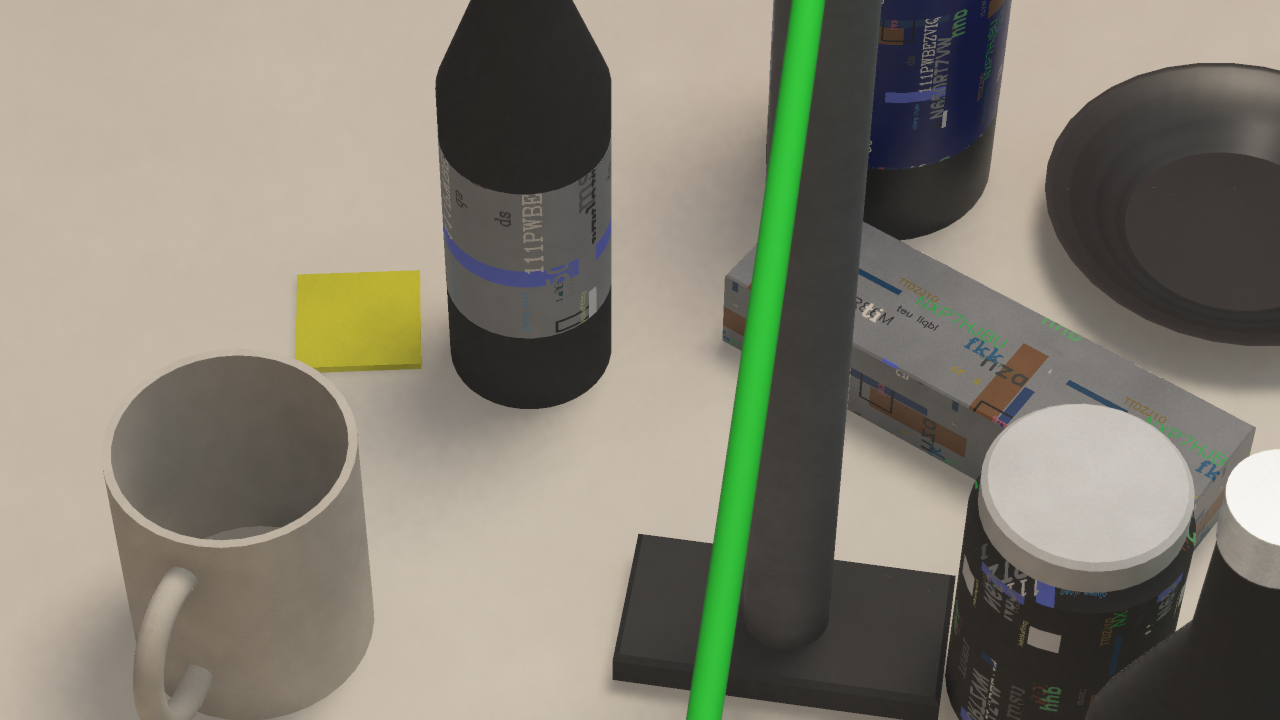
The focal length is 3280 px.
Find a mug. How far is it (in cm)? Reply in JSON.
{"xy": [230, 481], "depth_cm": 114.0}
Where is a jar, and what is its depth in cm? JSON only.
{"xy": [1067, 562], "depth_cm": 101.5}
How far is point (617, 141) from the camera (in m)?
1.291
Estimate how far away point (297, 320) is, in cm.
122.5
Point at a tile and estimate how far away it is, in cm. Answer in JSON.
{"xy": [359, 321], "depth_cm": 122.5}
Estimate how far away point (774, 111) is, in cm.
93.0
